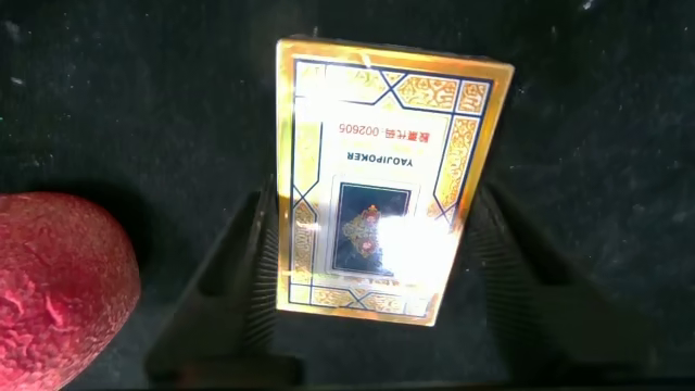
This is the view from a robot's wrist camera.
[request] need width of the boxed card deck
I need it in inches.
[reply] 2.4 in
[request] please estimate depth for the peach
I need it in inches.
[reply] 4.0 in
